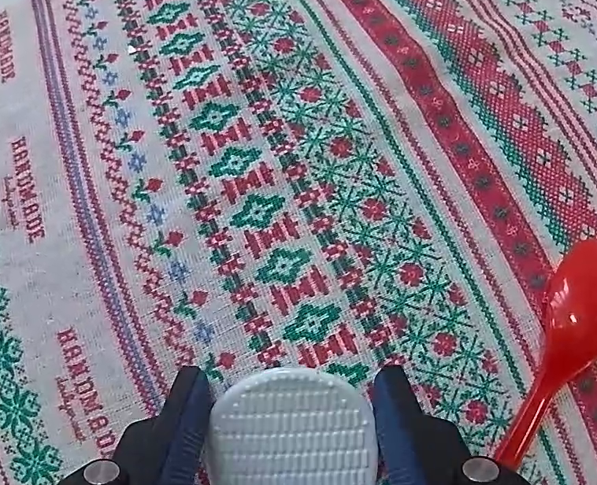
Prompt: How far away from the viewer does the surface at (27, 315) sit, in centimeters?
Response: 13.1 cm

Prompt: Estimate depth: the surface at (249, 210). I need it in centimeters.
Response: 14.3 cm

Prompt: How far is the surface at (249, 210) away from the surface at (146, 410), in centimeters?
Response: 6.5 cm

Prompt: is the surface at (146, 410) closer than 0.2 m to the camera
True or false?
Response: true

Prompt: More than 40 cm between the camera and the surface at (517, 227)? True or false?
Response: false

